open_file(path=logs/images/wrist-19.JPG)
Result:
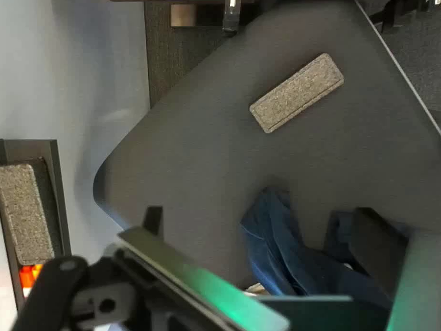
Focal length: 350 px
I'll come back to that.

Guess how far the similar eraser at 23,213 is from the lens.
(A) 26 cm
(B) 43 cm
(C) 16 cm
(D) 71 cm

B

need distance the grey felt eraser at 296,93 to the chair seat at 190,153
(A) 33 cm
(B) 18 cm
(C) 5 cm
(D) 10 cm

B

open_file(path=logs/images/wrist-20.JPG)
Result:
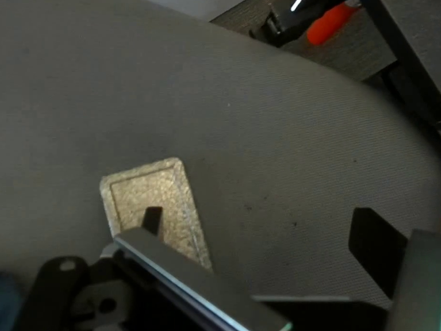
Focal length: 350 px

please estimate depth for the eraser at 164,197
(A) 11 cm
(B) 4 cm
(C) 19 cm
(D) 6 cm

C

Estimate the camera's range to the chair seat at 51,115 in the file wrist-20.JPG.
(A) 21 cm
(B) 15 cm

A

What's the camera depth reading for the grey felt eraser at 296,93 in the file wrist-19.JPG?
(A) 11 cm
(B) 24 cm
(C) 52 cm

C

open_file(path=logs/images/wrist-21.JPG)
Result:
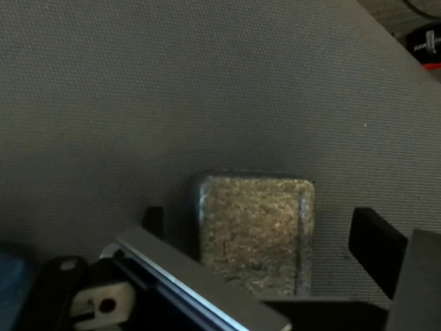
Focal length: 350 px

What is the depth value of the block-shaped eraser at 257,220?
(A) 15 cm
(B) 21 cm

A

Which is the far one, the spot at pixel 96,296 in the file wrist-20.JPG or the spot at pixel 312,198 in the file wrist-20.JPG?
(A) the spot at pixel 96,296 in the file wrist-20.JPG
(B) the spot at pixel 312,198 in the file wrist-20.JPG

B

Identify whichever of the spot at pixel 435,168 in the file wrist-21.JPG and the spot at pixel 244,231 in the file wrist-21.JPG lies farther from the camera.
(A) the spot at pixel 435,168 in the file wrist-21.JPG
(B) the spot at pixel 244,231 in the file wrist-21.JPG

A

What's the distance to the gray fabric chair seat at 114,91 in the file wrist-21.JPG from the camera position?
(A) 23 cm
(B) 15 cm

B

